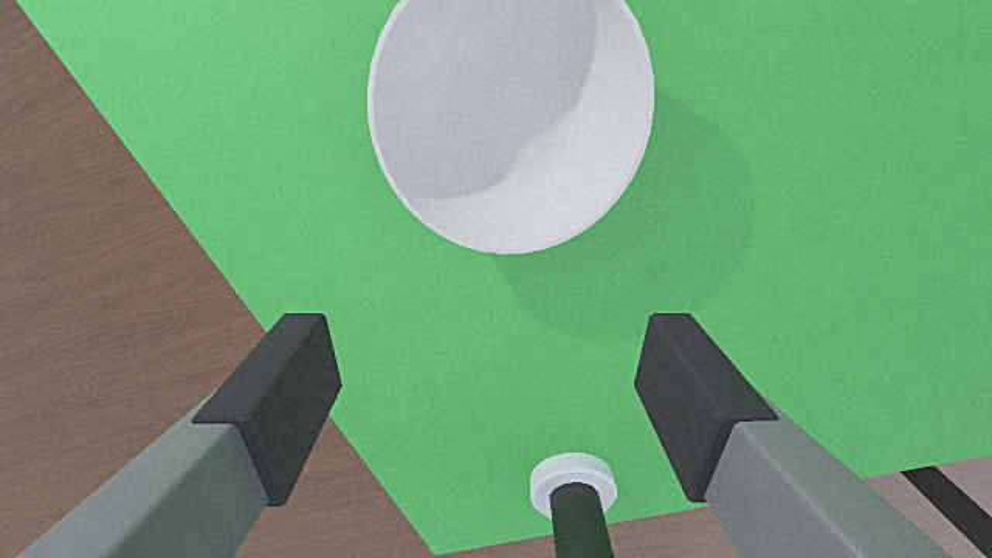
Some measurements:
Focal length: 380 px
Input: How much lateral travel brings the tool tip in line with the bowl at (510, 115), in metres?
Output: right by 0.014 metres
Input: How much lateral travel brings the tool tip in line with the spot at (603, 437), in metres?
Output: right by 0.113 metres
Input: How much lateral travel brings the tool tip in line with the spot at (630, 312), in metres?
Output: right by 0.115 metres
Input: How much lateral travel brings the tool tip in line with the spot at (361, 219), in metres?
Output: left by 0.094 metres
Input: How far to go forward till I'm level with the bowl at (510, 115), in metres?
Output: about 0.189 metres
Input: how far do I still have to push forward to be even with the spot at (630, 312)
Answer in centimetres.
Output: about 19.1 centimetres
